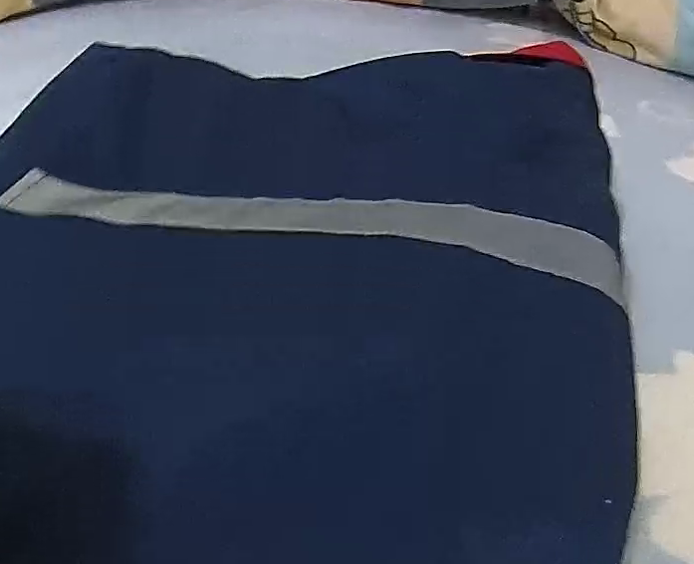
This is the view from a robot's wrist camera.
nearer to lens (the spot at (x=546, y=6) / the spot at (x=409, y=166)): spot at (x=409, y=166)
camera depth of the spot at (x=433, y=6) (centimeters): 60.0
the spot at (x=161, y=377) observed depth (centimeters): 14.4
the spot at (x=609, y=353) depth (from camera) (centimeters): 16.3
the spot at (x=484, y=80) camera depth (centimeters): 27.5
camera-to-spot at (x=561, y=556) distance (centimeters): 12.1
